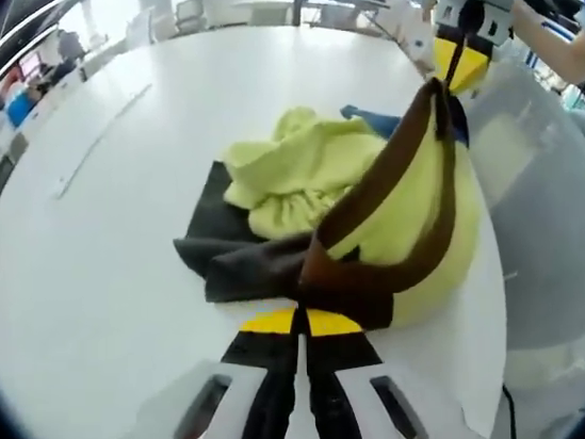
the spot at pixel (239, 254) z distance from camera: 5.2 inches
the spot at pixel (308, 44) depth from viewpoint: 16.6 inches
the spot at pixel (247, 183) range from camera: 6.4 inches
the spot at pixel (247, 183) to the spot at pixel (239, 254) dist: 2.2 inches
